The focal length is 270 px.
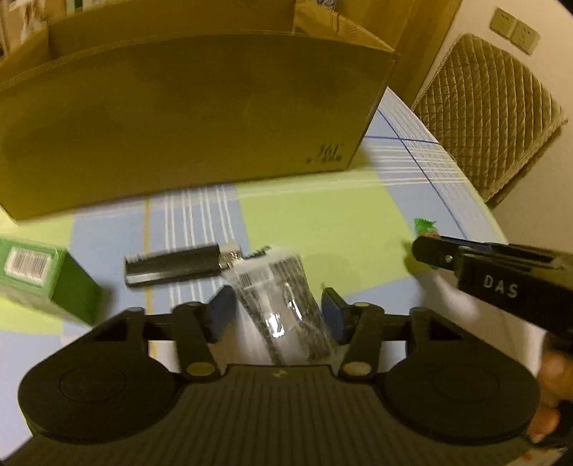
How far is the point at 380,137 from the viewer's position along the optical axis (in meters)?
0.306

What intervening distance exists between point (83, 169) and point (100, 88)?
0.225 feet

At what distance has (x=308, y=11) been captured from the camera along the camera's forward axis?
0.234 meters

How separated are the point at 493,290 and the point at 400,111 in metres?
0.351

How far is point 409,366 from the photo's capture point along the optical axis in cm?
5.7

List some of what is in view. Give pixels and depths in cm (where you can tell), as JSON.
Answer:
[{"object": "glossy black stick", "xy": [172, 264], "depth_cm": 16.5}, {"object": "clear plastic packet", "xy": [283, 305]}]

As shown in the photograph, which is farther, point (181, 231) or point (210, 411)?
point (181, 231)

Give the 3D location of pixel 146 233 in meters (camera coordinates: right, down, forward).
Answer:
(-0.099, 0.004, 0.183)

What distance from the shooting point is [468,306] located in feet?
0.624

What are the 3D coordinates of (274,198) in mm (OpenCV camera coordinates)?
(-4, -24, 221)

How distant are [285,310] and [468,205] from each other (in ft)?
0.894

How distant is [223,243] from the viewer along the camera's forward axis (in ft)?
0.619

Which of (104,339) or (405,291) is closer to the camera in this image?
(104,339)

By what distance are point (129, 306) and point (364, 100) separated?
0.222 meters

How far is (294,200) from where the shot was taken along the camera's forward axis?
0.735 feet

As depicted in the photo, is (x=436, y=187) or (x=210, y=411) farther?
(x=436, y=187)

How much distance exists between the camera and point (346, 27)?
0.188 m

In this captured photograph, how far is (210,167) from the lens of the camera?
0.646ft
